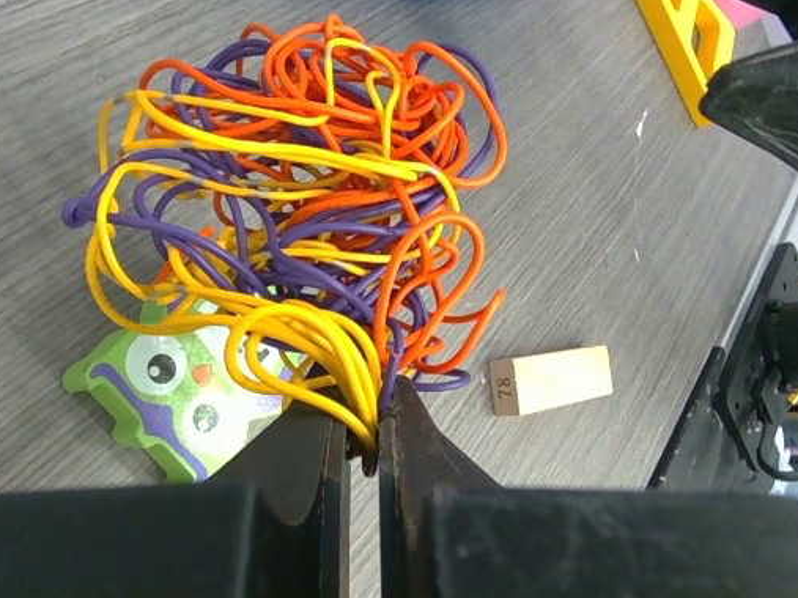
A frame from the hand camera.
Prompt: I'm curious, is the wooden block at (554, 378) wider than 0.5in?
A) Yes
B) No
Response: A)

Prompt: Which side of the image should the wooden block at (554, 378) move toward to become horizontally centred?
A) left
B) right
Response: A)

